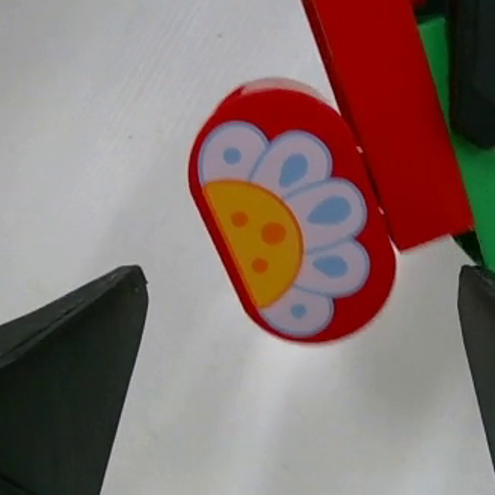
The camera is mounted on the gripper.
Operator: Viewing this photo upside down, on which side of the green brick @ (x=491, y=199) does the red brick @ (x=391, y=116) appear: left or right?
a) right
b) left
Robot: a) right
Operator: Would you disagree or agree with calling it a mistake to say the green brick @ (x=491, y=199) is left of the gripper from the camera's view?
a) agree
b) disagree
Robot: a) agree
